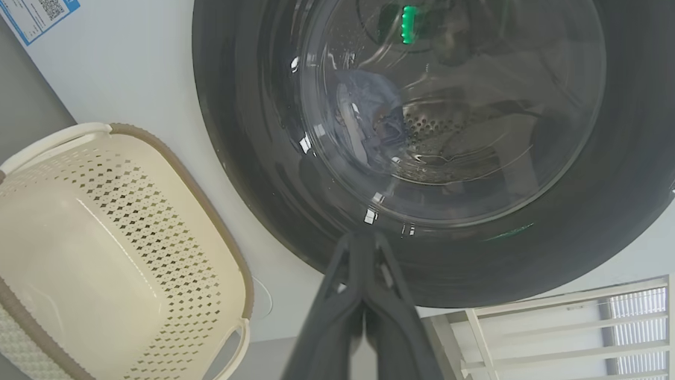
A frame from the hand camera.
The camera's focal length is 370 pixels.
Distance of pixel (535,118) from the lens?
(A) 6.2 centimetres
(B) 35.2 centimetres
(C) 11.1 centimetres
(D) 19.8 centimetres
B
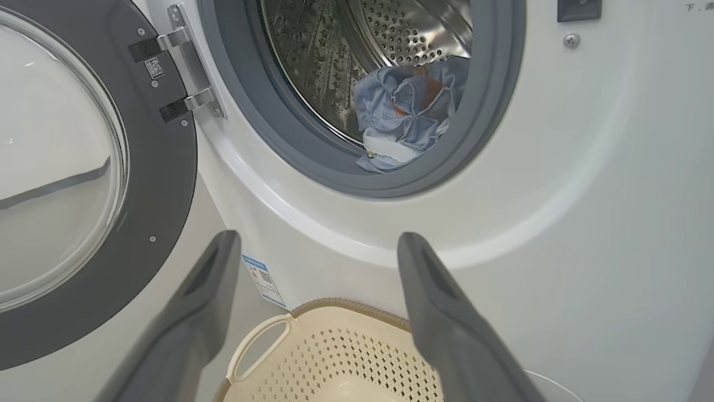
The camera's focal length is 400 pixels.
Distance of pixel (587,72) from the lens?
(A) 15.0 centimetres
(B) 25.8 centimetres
B
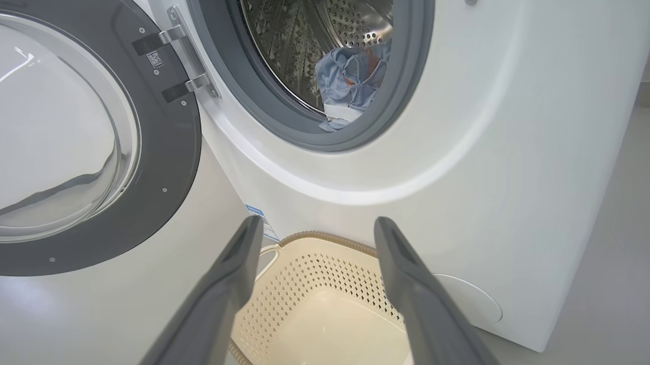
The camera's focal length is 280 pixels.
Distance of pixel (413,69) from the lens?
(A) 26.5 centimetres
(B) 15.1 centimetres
A
